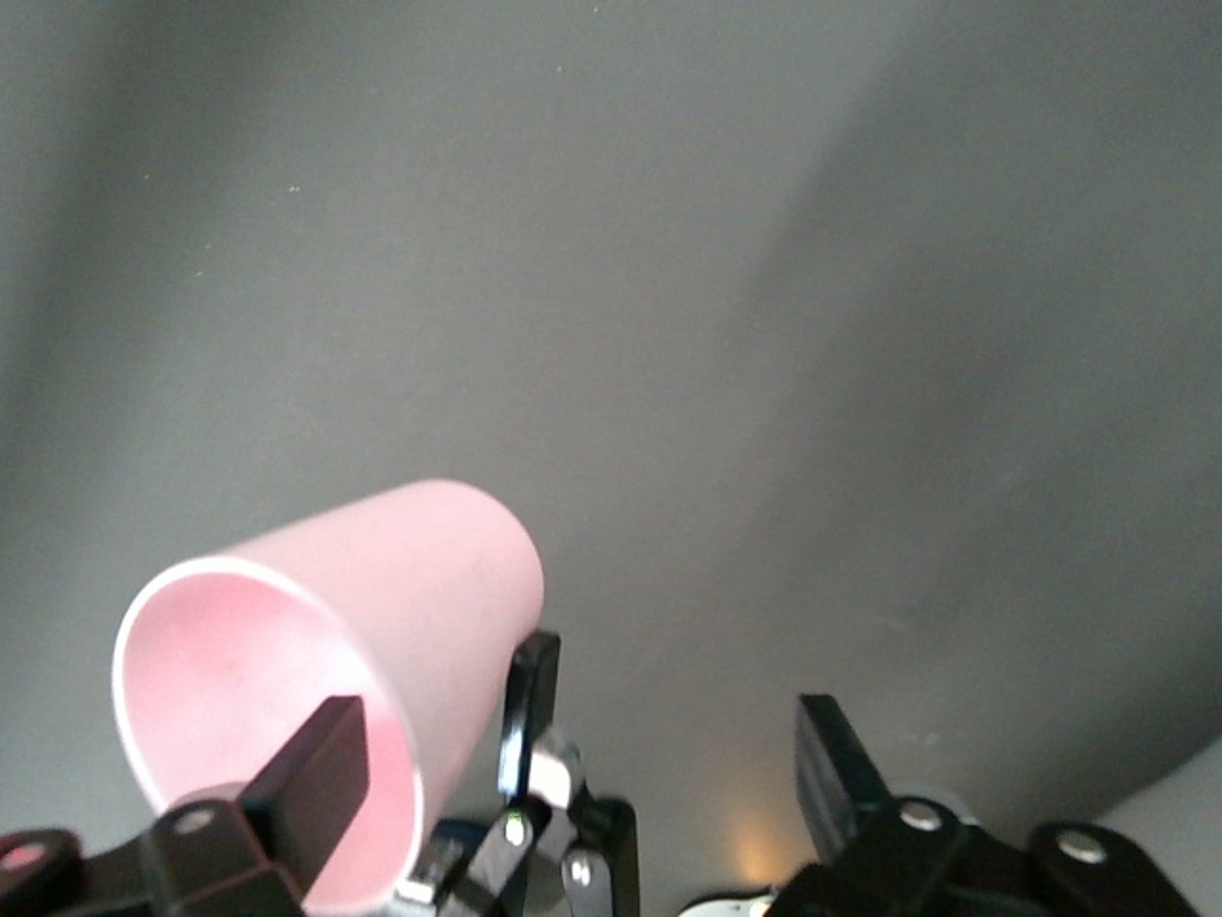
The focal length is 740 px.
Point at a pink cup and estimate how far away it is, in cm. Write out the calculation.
Location: (401, 597)
Edges: (159, 576), (475, 743)
Span in the image = √((475 - 159)² + (743 - 576)²) = 357 px
Physical span ≈ 7.7 cm
Depth = focal length × physical span / span in the image = 740 × 7.7 / 357 = 16.0 cm
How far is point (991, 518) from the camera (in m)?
0.61
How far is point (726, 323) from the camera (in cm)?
55.6
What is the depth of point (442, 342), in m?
0.57
